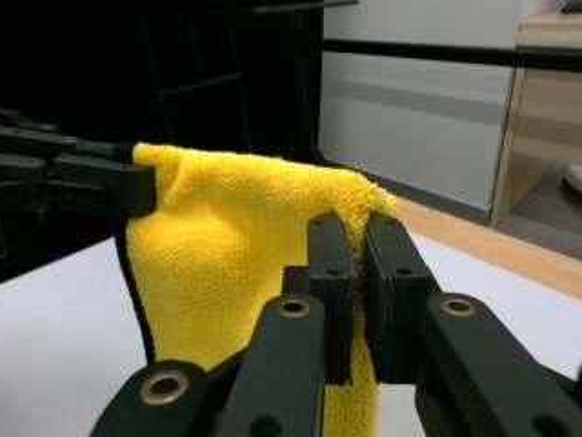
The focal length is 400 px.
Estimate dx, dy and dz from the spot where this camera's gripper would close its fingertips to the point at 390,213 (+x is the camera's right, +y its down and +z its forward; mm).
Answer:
(13, -8, 3)

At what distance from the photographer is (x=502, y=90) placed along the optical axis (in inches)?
49.73

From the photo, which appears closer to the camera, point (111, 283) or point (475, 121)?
point (111, 283)

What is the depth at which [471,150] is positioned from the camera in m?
1.428

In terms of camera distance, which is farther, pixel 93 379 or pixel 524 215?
pixel 524 215

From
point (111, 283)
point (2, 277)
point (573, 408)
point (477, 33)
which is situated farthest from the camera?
point (2, 277)

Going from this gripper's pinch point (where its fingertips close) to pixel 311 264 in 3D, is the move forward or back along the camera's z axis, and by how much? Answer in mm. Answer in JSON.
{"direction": "back", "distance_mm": 32}

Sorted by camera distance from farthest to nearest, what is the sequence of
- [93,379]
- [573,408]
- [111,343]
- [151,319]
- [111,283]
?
1. [111,283]
2. [111,343]
3. [93,379]
4. [151,319]
5. [573,408]

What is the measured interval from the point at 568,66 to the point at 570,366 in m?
0.825

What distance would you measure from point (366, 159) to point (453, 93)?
527mm

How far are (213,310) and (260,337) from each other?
11.8 centimetres

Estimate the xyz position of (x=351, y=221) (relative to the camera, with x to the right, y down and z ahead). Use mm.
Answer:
(17, 1, 111)

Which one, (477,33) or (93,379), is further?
(477,33)

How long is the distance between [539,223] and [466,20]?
0.825 meters

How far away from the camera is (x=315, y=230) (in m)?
0.098

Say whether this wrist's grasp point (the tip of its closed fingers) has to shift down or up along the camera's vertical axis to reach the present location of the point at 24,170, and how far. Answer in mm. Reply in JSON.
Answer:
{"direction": "up", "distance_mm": 26}

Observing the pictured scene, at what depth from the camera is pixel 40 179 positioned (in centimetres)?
16.7

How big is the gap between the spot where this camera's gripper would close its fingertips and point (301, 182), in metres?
0.029

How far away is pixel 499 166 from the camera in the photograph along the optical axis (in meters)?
1.396

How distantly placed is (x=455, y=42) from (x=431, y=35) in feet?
0.304

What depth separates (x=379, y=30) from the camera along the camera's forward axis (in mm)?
1490

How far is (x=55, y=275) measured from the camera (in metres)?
0.496

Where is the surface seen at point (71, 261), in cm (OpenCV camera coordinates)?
(-27.7, 5.4, 51.9)

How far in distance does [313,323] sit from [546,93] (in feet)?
4.787

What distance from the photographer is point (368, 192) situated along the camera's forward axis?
0.366ft

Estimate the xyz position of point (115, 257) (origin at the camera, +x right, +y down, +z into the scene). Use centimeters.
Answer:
(-22.2, 5.0, 51.7)

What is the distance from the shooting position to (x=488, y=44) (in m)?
1.229
